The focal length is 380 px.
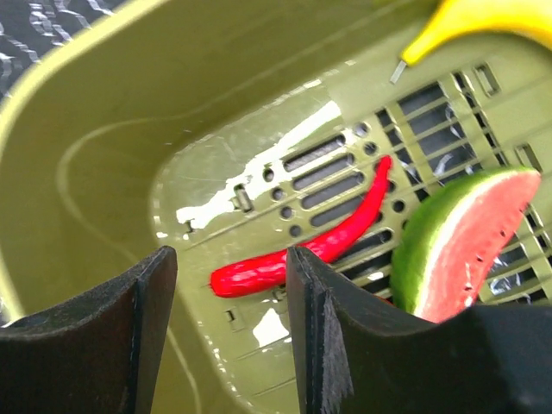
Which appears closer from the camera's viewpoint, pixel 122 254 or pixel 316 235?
pixel 122 254

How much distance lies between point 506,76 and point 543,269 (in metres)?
0.138

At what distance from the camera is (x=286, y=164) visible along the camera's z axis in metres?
0.288

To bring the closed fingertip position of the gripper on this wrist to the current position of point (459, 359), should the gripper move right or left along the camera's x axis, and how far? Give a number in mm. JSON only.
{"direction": "right", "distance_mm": 37}

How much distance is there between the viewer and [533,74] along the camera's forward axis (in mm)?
270

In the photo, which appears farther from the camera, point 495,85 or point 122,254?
point 495,85

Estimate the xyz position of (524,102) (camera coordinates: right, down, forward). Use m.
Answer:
(0.174, -0.074, 0.273)

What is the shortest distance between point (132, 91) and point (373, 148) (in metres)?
0.178

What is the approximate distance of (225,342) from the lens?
0.952ft

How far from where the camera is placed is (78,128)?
0.603 feet

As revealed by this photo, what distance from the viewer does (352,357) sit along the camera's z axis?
0.201 feet

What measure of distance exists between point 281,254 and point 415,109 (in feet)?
0.471

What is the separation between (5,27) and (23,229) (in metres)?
0.274

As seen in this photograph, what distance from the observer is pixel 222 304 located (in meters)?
0.290

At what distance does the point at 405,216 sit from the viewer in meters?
0.281

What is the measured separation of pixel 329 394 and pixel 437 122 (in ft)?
0.815

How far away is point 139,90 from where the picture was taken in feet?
0.636

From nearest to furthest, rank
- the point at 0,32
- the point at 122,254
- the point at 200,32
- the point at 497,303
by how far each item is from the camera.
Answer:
the point at 200,32 → the point at 122,254 → the point at 497,303 → the point at 0,32

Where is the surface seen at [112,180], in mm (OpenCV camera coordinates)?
(-106, -17, 236)

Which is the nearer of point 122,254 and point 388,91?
point 122,254

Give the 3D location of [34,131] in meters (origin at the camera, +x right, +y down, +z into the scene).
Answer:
(-0.110, -0.034, 0.162)

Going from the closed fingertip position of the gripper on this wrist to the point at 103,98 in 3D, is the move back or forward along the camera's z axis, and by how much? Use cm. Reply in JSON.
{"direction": "forward", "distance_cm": 3.2}

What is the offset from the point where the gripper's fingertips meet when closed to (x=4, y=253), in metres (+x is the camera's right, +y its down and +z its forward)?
(-0.100, 0.002, 0.006)

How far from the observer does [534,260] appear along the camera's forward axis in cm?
27.1

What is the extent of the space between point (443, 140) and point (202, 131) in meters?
0.177

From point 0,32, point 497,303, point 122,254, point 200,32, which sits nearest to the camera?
point 200,32

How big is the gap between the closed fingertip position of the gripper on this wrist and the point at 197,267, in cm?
15.3
